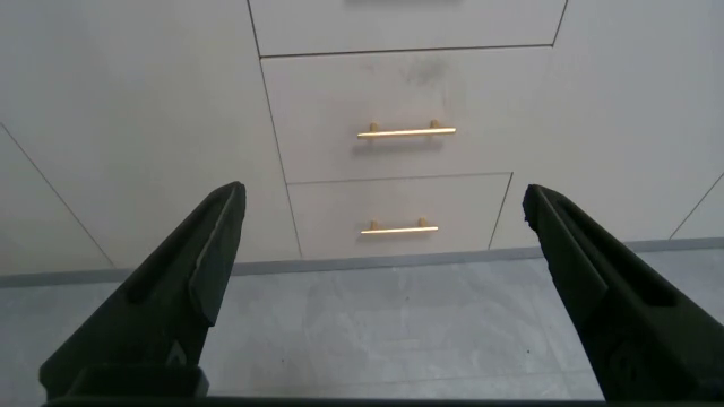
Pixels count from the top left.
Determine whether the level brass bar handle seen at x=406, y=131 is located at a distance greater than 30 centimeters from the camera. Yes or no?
yes

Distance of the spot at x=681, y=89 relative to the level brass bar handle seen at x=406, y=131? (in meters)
0.426

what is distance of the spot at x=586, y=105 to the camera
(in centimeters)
57.2

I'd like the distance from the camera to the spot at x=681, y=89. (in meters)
0.562

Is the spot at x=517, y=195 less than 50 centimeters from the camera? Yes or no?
no

